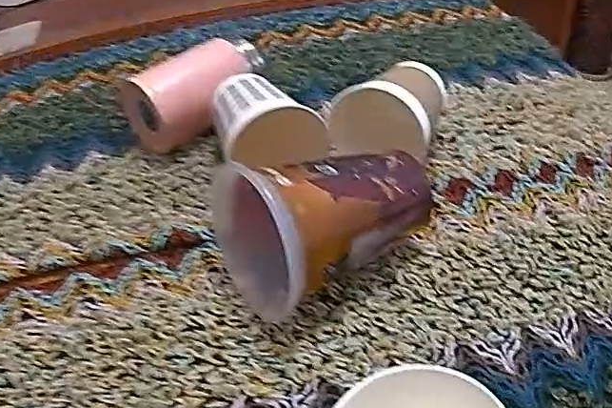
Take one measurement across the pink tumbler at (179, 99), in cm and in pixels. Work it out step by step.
Actual span ≈ 11.7 cm
Edge pixels: (130, 122), (261, 61)
Span in the image = √((261 - 130)² + (122 - 61)²) = 145 px
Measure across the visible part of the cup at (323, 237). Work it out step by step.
Actual span ≈ 11.2 cm
Edge pixels: (218, 244), (404, 233)
Span in the image = √((404 - 218)² + (244 - 233)²) = 186 px
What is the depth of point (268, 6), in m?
1.351
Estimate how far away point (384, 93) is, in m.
0.367
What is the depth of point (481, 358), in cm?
31.4
